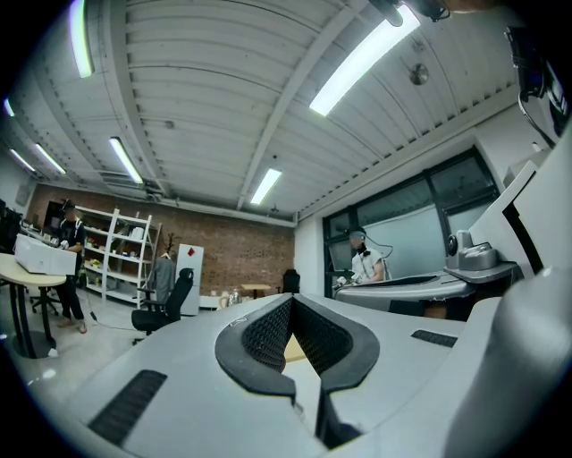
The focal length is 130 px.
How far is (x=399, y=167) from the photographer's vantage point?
5.489 ft

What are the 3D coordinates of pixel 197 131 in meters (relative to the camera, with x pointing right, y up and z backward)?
(-1.291, 1.328, -1.442)

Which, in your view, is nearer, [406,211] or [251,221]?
[406,211]

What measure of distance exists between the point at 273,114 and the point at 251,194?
2153 millimetres

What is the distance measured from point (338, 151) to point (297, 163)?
27.24 inches

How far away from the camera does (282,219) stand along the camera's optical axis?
4432mm

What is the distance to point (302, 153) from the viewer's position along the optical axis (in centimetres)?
195.2

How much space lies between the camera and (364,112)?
1193 millimetres

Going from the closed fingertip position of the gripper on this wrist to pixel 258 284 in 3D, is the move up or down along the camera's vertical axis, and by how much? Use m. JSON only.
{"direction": "down", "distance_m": 1.473}

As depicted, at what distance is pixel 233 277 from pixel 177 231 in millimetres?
1881

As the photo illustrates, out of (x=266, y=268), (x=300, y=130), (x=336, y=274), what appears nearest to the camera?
(x=300, y=130)

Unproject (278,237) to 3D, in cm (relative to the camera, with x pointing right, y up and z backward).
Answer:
(-37.8, -32.4, -418.4)

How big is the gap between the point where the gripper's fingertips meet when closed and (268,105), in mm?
1817

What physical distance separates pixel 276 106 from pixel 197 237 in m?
3.328

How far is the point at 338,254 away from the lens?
10.651 feet

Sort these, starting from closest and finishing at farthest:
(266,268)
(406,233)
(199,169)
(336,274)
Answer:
1. (406,233)
2. (199,169)
3. (336,274)
4. (266,268)

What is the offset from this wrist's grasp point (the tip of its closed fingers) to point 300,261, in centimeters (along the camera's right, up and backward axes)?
(29.1, -96.5, -379.8)

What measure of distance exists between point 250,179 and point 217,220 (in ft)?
6.002

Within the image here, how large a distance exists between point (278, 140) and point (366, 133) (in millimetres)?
1229

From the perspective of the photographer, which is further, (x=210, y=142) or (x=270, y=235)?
(x=270, y=235)

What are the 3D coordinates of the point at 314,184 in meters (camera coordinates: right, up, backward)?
(0.496, 0.893, -2.764)

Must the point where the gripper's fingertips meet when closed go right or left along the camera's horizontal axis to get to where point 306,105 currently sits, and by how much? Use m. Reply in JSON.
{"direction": "right", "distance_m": 0.165}

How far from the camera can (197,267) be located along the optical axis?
243.5 cm

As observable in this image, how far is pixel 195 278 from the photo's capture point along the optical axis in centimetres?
235.6

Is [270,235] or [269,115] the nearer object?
[269,115]

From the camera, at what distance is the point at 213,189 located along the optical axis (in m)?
2.900

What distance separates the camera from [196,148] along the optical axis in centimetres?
171.4
